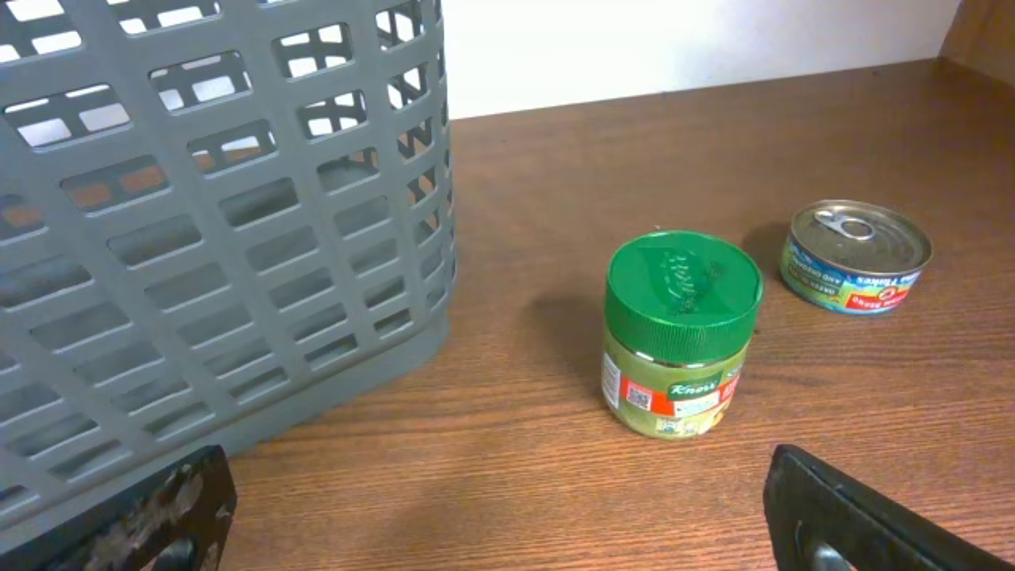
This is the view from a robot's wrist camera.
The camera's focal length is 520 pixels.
Q: how long is the green-lidded jar actually, not in the image
No need to be exact.
A: 0.10 m
Q: Tell me how wide the green-lidded jar is. No need to be exact.
A: 0.06 m
Q: Say the depth of the green-lidded jar. No need to be exact.
A: 0.20 m
Q: What's the distance to the tin can from the camera position? No need to be exact.
A: 0.30 m
